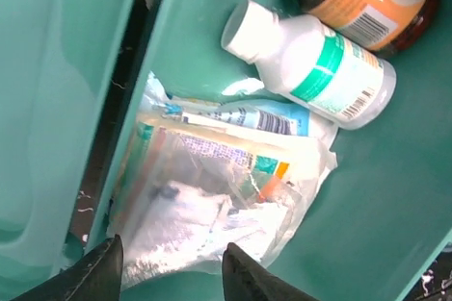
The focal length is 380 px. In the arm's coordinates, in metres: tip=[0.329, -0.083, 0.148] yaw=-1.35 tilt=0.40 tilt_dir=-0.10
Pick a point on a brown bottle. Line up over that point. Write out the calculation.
Brown bottle: pixel (382, 6)
Where the gripper would land: (161, 202)
Gap right in the picture ≈ 0.118 m
Gap up in the picture ≈ 0.084 m
Picture right, in the arm's axes = (cos(yaw), sin(yaw)) = (cos(-1.35), sin(-1.35)) = (0.219, -0.976)
Picture up, in the arm's axes = (-sin(yaw), cos(yaw)) = (0.976, 0.219)
Move = gap right × picture right + gap up × picture up = 0.118 × (0.219, -0.976) + 0.084 × (0.976, 0.219) = (0.108, -0.097) m
Goal = tip + move = (0.329, -0.083) + (0.108, -0.097) = (0.437, -0.180) m
Distance to move = √(0.108² + (-0.097)²) = 0.145 m
Lined up before moving (within 0.02 m)? 0.145 ≥ 0.02, so no
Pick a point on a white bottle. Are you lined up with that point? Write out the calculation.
White bottle: pixel (307, 63)
Where the gripper would land: (161, 202)
Gap right in the picture ≈ 0.083 m
Gap up in the picture ≈ 0.056 m
Picture right, in the arm's axes = (cos(yaw), sin(yaw)) = (cos(-1.35), sin(-1.35)) = (0.219, -0.976)
Picture up, in the arm's axes = (-sin(yaw), cos(yaw)) = (0.976, 0.219)
Move = gap right × picture right + gap up × picture up = 0.083 × (0.219, -0.976) + 0.056 × (0.976, 0.219) = (0.073, -0.069) m
Goal = tip + move = (0.329, -0.083) + (0.073, -0.069) = (0.402, -0.152) m
Distance to move = √(0.073² + (-0.069)²) = 0.100 m
Lined up (within 0.02 m)? 0.100 ≥ 0.02, so no
